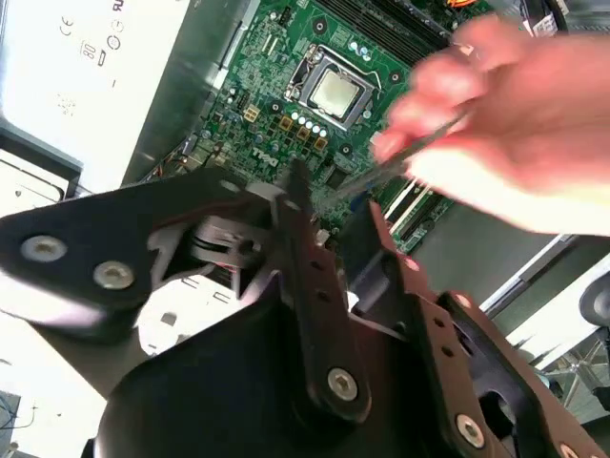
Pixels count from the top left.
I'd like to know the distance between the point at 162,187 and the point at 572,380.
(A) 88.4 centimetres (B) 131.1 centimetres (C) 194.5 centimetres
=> (C) 194.5 centimetres
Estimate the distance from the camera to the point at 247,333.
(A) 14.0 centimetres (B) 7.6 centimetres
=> (B) 7.6 centimetres
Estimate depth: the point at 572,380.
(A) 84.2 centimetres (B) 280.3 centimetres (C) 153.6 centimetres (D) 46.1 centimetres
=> (C) 153.6 centimetres
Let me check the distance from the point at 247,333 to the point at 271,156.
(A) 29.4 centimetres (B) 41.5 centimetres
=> (A) 29.4 centimetres
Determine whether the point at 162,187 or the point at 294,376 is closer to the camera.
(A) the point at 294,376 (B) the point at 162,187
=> (A) the point at 294,376
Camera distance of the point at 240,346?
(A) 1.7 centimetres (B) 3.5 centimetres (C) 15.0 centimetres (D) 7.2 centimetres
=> (D) 7.2 centimetres
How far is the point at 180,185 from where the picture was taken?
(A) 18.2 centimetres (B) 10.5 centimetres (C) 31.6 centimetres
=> (B) 10.5 centimetres
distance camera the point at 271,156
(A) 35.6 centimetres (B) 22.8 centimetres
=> (A) 35.6 centimetres
